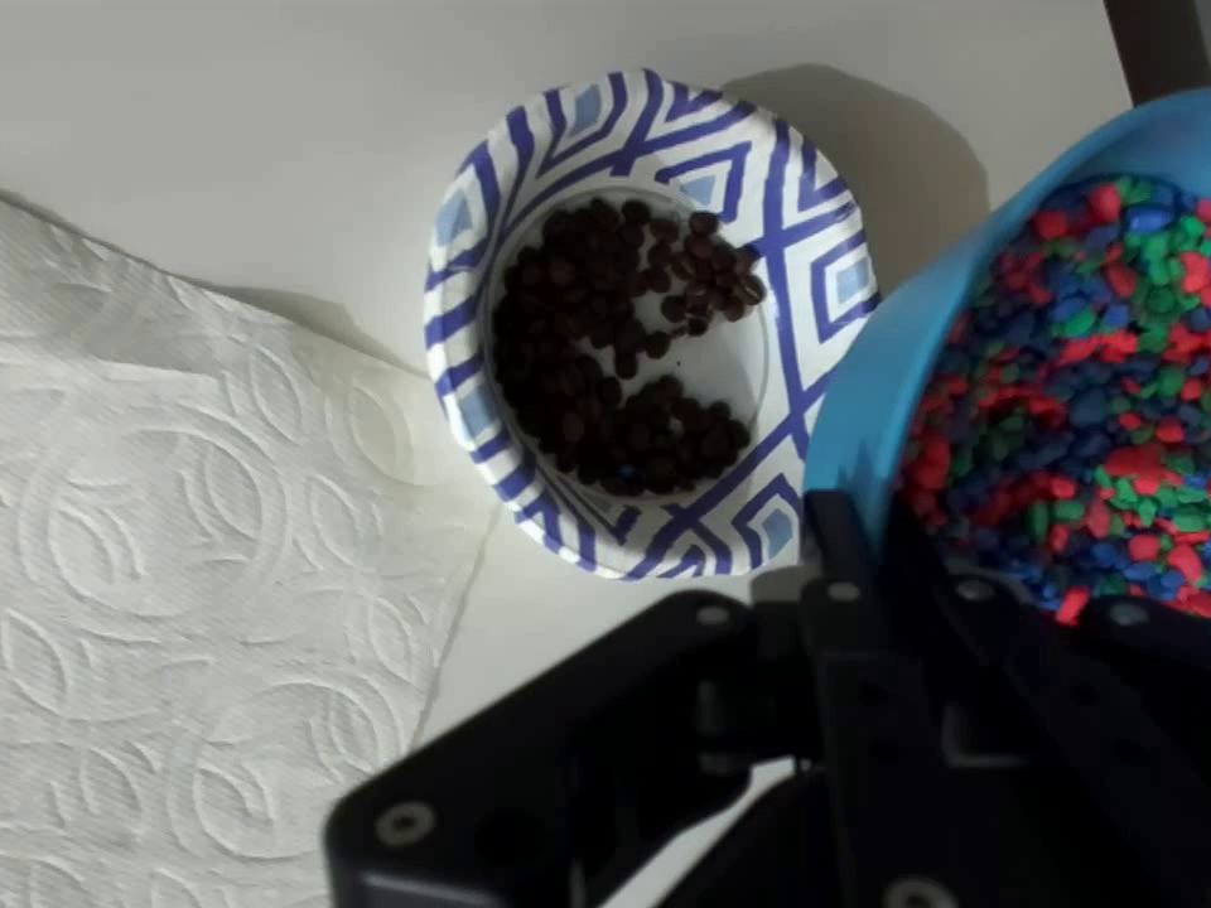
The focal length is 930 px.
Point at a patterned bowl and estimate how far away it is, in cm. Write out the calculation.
Position in the image: (622, 136)
Endpoints: (556, 551), (714, 91)
Span in the image = sqrt((714 - 556)**2 + (551 - 91)**2) = 486 px
Real span ~ 14.1 cm
Distance from the camera = focal length * real span / span in the image = 930 * 14.1 / 486 = 27.0 cm
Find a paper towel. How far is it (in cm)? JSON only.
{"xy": [179, 500], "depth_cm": 23.2}
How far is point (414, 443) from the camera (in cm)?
26.3
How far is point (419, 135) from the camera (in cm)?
26.3
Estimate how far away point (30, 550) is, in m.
0.217
